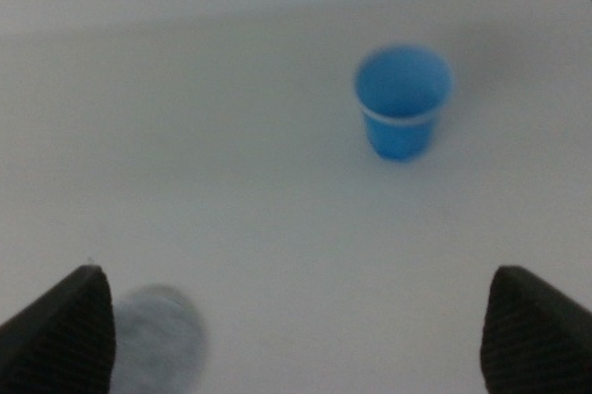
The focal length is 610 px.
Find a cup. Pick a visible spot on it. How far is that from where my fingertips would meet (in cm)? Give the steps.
Where the fingertips would meet: pixel (293, 318), depth ~ 11.9 cm
Cup: pixel (405, 82), depth ~ 46.9 cm
Ahead = object depth - fingertip depth = 46.9 - 11.9 = 35.0 cm
Right of the fingertips ~ 10.7 cm
Down from the fingertips ~ -8.6 cm
Distance = sqrt(ahead**2 + right**2 + down**2) = sqrt(35.0**2 + 10.7**2 + (-8.6)**2) = 37.6 cm
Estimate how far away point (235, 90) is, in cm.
55.8
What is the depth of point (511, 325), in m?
0.106
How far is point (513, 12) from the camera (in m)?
0.553
